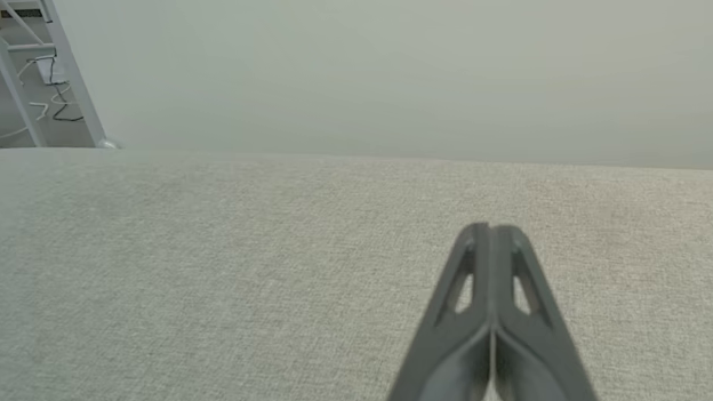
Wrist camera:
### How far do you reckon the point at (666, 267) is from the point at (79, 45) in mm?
around 832 mm

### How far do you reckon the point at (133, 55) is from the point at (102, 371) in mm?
around 620 mm

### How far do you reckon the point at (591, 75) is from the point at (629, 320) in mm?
around 389 mm

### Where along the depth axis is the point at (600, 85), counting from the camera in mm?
around 584 mm

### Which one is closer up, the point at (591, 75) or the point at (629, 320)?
the point at (629, 320)

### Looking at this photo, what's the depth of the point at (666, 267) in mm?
around 301 mm

